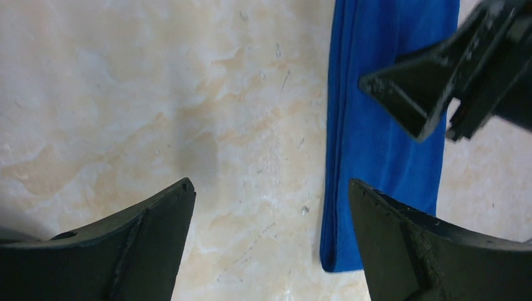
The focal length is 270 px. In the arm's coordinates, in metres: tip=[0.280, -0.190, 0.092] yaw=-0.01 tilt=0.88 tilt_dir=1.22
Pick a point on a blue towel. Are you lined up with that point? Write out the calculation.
Blue towel: at (383, 28)
Going straight down, the gripper lands at: (233, 168)
Gap right in the image ≈ 0.144 m
Gap up in the image ≈ 0.131 m
Image right, in the arm's axes = (cos(yaw), sin(yaw)) = (cos(-0.01), sin(-0.01)) = (1.000, -0.010)
Image up, in the arm's axes = (-sin(yaw), cos(yaw)) = (0.010, 1.000)
Move = gap right × image right + gap up × image up = 0.144 × (1.000, -0.010) + 0.131 × (0.010, 1.000) = (0.145, 0.130) m
Goal = tip + move = (0.280, -0.190) + (0.145, 0.130) = (0.425, -0.060) m
Length of the move = √(0.145² + 0.130²) = 0.195 m
Lined up (within 0.02 m)? 0.195 ≥ 0.02, so no
